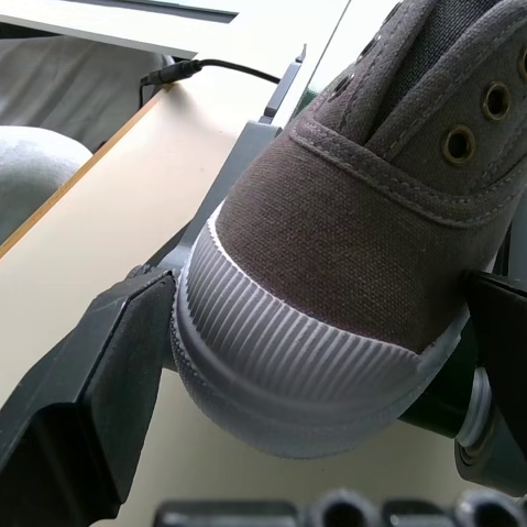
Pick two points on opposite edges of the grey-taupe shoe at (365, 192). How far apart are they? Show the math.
Physical size ≈ 5.6 cm
Opposite edges: (268, 148), (495, 252)
Apparent size = √((495 − 268)² + (252 − 148)²) = 250 px
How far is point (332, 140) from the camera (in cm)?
8.4
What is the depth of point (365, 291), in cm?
8.5
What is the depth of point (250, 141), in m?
0.161
